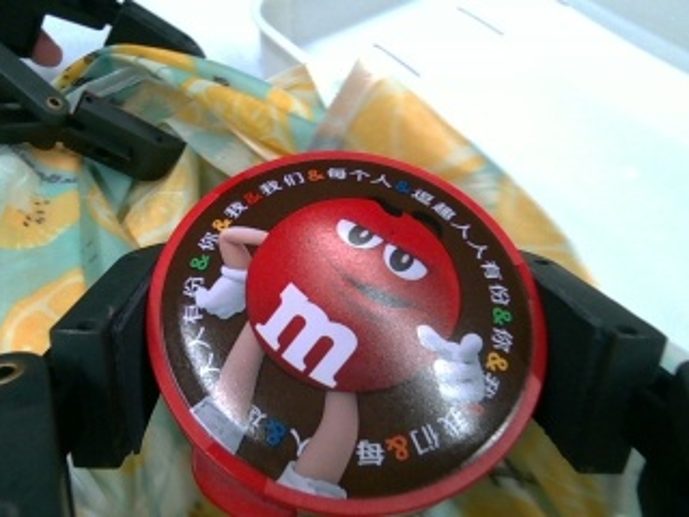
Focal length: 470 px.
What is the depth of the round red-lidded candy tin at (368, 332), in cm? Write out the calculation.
Actual span ≈ 6.3 cm
Edges: (149, 332), (543, 332)
Span in pixels = 543 - 149 = 394 px
Depth = focal length * actual span / span in pixels = 470 * 6.3 / 394 = 7.5 cm
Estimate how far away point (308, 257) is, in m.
0.079
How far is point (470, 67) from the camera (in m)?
0.239
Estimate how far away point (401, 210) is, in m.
0.085
